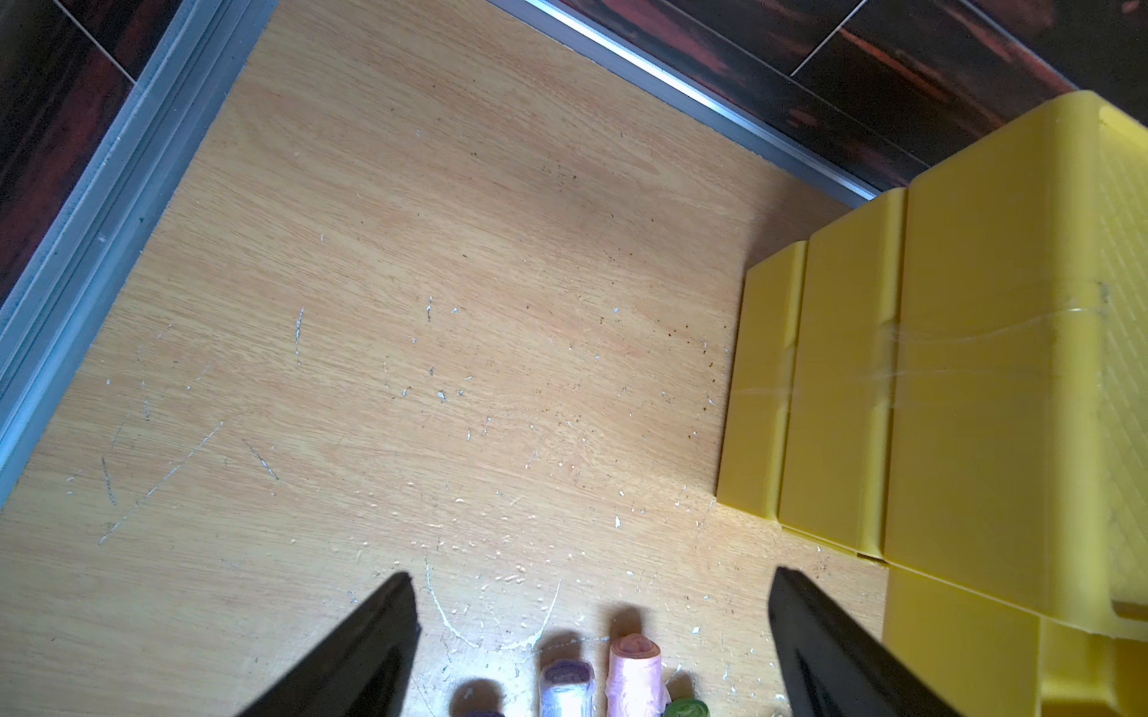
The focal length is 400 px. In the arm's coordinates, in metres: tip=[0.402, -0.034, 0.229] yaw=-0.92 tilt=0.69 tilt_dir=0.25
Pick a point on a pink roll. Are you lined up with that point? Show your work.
Pink roll: at (635, 691)
Where the gripper would land if lowered vertically: (497, 482)
Gap right in the picture ≈ 0.096 m
Gap up in the picture ≈ -0.133 m
Picture right, in the arm's axes = (cos(yaw), sin(yaw)) = (cos(-0.92), sin(-0.92)) = (0.606, -0.796)
Picture up, in the arm's axes = (-sin(yaw), cos(yaw)) = (0.796, 0.606)
Move = gap right * picture right + gap up * picture up = 0.096 * (0.606, -0.796) + (-0.133) * (0.796, 0.606) = (-0.048, -0.157) m
Target = tip + move = (0.402, -0.034) + (-0.048, -0.157) = (0.354, -0.191) m
Distance to move = sqrt((-0.048)^2 + (-0.157)^2) = 0.164 m
Lined up (within 0.02 m)? 0.164 >= 0.02, so no
